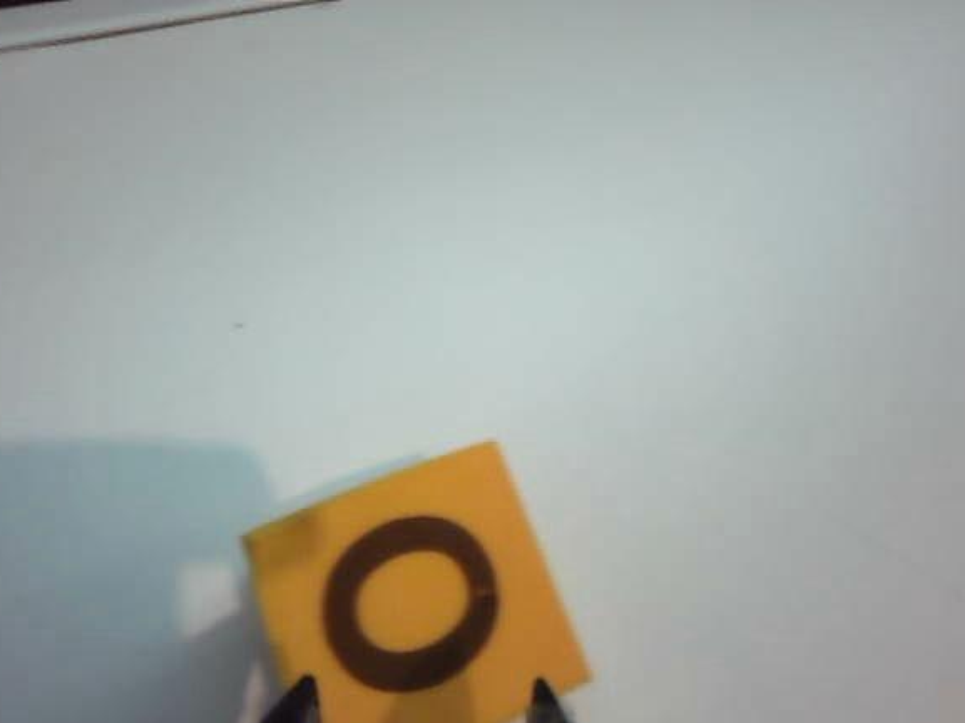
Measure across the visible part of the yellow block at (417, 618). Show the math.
Real span ≈ 4.9 cm
Endpoints: (282, 673), (546, 567)
Span in the image = √((546 - 282)² + (673 - 567)²) = 284 px
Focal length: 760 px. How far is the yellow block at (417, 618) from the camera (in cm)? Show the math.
Distance from the camera = focal length × real span / span in the image = 760 × 4.9 / 284 = 13.1 cm
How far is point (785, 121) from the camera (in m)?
0.25
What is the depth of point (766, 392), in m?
0.22
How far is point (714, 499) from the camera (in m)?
0.21
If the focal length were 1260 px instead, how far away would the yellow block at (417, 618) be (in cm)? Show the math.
Distance from the camera = focal length × real span / span in the image = 1260 × 4.9 / 284 = 21.7 cm
